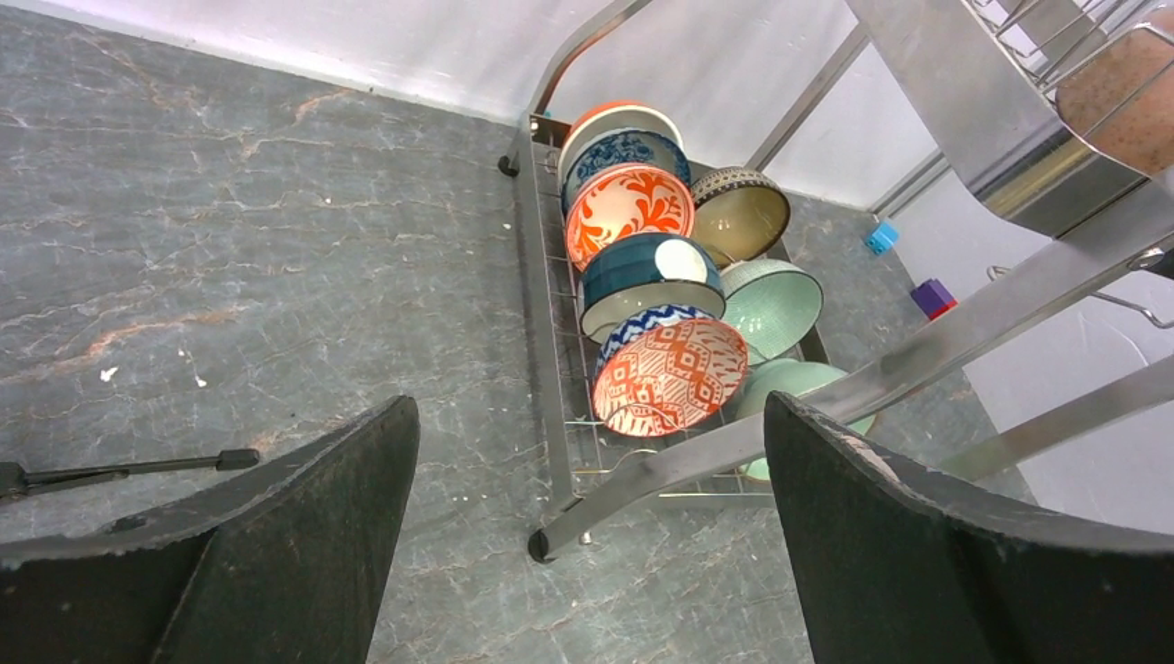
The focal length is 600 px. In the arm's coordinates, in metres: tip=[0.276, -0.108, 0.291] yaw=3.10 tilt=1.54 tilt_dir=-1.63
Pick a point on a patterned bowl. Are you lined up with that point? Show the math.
Patterned bowl: at (633, 199)
Where the gripper would land if lowered vertically: (390, 628)
Offset right in the image ≈ 0.119 m
Offset up in the image ≈ 0.321 m
Image right, in the arm's axes = (cos(yaw), sin(yaw)) = (cos(3.10), sin(3.10)) = (-0.999, 0.042)
Image up, in the arm's axes = (-sin(yaw), cos(yaw)) = (-0.042, -0.999)
Move = offset right × image right + offset up × image up = 0.119 × (-0.999, 0.042) + 0.321 × (-0.042, -0.999) = (-0.132, -0.316) m
Target = tip + move = (0.276, -0.108) + (-0.132, -0.316) = (0.144, -0.424) m
Distance to move = √((-0.132)² + (-0.316)²) = 0.342 m
Lined up (within 0.02 m)? 0.342 ≥ 0.02, so no
